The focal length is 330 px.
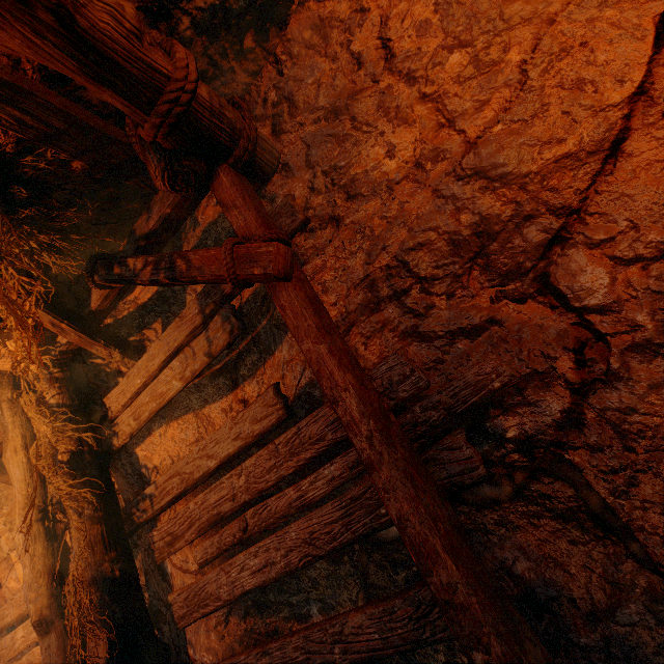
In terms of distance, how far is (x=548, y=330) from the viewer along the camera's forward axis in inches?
67.1

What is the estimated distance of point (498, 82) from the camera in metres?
1.87

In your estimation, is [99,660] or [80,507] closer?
[99,660]

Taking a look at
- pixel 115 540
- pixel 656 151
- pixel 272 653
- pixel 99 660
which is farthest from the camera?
pixel 115 540

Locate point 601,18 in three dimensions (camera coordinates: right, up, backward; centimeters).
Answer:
(136, 158, -167)

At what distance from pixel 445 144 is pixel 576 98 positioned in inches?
25.2

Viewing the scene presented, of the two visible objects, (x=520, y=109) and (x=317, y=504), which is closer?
(x=520, y=109)

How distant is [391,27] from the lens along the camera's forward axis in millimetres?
2207

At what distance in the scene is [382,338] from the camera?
2.07 m

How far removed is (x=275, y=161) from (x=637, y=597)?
10.1ft

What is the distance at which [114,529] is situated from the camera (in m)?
2.72

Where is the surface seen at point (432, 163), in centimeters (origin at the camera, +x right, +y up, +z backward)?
(62, 105, -207)

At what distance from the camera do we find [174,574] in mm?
2629

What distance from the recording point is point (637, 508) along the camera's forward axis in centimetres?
147

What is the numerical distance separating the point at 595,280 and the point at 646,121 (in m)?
0.72

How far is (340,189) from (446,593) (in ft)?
7.71

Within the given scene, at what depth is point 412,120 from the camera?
214 centimetres

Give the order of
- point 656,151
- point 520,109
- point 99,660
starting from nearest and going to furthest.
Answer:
1. point 656,151
2. point 520,109
3. point 99,660

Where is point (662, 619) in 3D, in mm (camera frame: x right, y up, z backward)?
(1365, -1189, -1371)

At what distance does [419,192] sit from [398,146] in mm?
361

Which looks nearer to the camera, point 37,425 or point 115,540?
point 115,540

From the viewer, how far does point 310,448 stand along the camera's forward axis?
2025 millimetres

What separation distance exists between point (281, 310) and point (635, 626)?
2.12 meters
